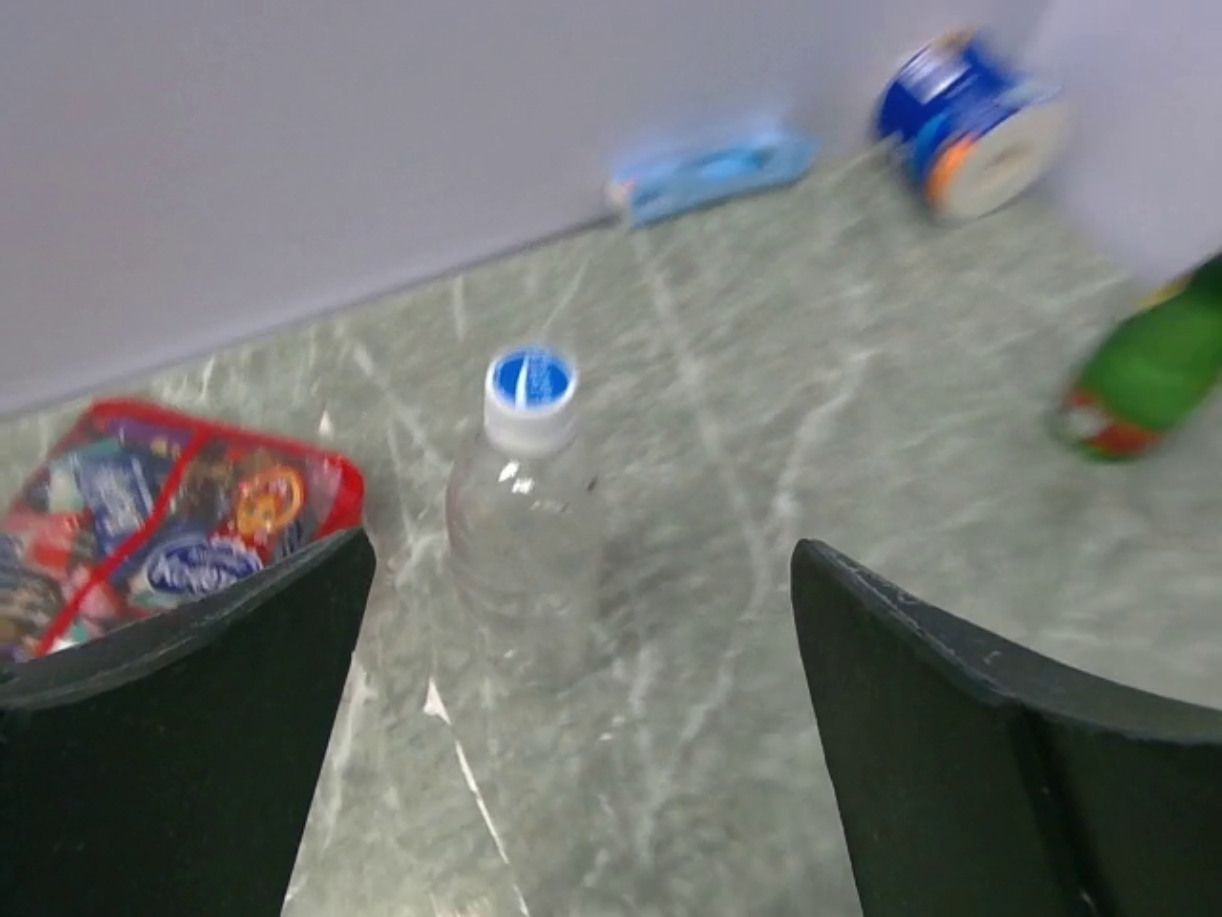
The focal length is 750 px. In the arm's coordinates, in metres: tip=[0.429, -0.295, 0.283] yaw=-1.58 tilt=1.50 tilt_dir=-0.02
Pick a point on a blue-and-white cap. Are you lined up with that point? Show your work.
Blue-and-white cap: at (531, 381)
Spot straight below the gripper: (571, 812)
Offset right in the picture ≈ -0.017 m
Offset up in the picture ≈ 0.087 m
Picture right, in the arm's axes = (cos(yaw), sin(yaw)) = (cos(-1.58), sin(-1.58)) = (-0.009, -1.000)
Picture up, in the arm's axes = (-sin(yaw), cos(yaw)) = (1.000, -0.009)
Move = offset right · picture right + offset up · picture up = -0.017 · (-0.009, -1.000) + 0.087 · (1.000, -0.009) = (0.087, 0.016) m
Target = tip + move = (0.429, -0.295) + (0.087, 0.016) = (0.516, -0.279) m
Length of the move = √(0.087² + 0.016²) = 0.088 m
Lined up (within 0.02 m)? 0.088 ≥ 0.02, so no
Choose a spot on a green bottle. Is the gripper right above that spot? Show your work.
Green bottle: at (1156, 367)
Spot straight below the gripper: (571, 812)
Offset right in the picture ≈ 0.324 m
Offset up in the picture ≈ 0.220 m
Picture right, in the arm's axes = (cos(yaw), sin(yaw)) = (cos(-1.58), sin(-1.58)) = (-0.009, -1.000)
Picture up, in the arm's axes = (-sin(yaw), cos(yaw)) = (1.000, -0.009)
Move = offset right · picture right + offset up · picture up = 0.324 · (-0.009, -1.000) + 0.220 · (1.000, -0.009) = (0.217, -0.326) m
Target = tip + move = (0.429, -0.295) + (0.217, -0.326) = (0.646, -0.621) m
Length of the move = √(0.217² + (-0.326)²) = 0.392 m
Lined up (within 0.02 m)? 0.392 ≥ 0.02, so no
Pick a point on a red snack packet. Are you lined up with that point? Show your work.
Red snack packet: at (155, 507)
Spot straight below the gripper: (571, 812)
Offset right in the picture ≈ -0.221 m
Offset up in the picture ≈ 0.132 m
Picture right, in the arm's axes = (cos(yaw), sin(yaw)) = (cos(-1.58), sin(-1.58)) = (-0.009, -1.000)
Picture up, in the arm's axes = (-sin(yaw), cos(yaw)) = (1.000, -0.009)
Move = offset right · picture right + offset up · picture up = -0.221 · (-0.009, -1.000) + 0.132 · (1.000, -0.009) = (0.134, 0.220) m
Target = tip + move = (0.429, -0.295) + (0.134, 0.220) = (0.563, -0.075) m
Length of the move = √(0.134² + 0.220²) = 0.258 m
Lined up (within 0.02 m)? 0.258 ≥ 0.02, so no
